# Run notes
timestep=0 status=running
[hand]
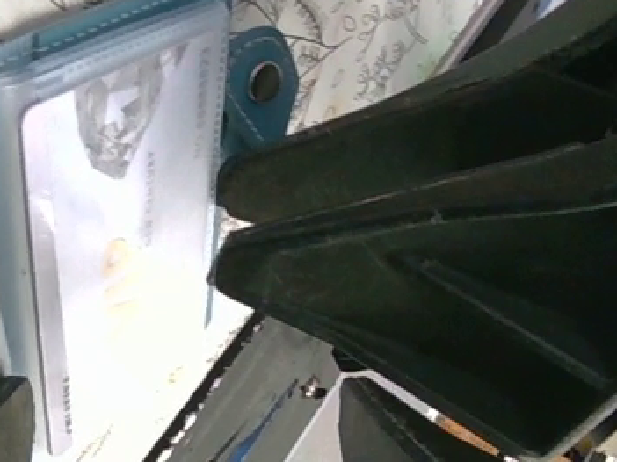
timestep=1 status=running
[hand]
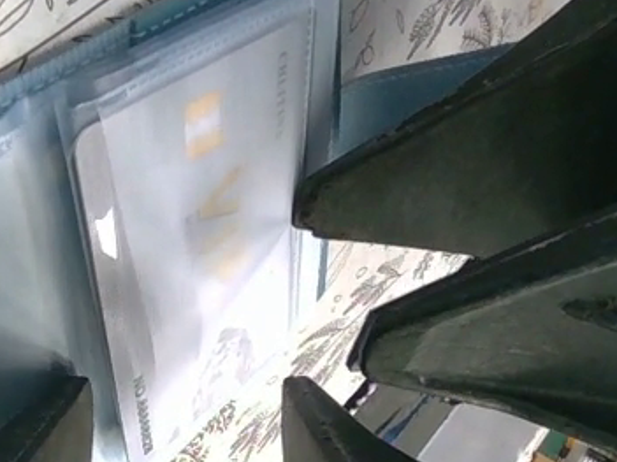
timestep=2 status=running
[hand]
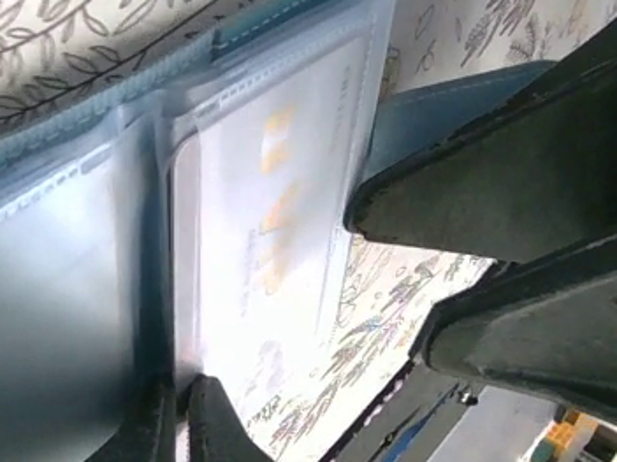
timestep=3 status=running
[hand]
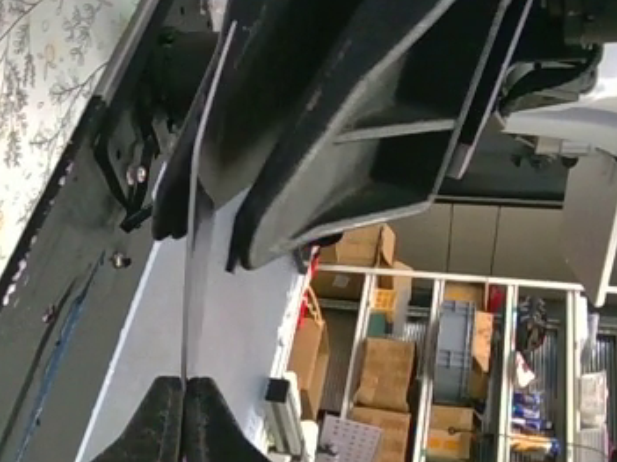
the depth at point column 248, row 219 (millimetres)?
149
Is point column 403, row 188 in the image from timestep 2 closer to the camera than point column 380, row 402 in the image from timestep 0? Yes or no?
no
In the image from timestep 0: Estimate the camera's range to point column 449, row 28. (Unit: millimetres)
335
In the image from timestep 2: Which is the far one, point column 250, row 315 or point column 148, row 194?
point column 250, row 315
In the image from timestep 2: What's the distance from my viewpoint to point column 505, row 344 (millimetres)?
143
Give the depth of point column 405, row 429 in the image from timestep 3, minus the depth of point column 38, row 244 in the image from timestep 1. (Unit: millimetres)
3827
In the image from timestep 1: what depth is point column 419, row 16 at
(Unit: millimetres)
209
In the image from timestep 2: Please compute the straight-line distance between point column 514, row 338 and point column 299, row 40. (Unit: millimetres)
65
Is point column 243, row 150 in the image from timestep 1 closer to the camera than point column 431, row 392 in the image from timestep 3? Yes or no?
yes
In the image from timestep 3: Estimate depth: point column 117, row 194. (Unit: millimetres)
454
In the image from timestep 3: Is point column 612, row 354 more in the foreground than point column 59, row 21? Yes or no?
no
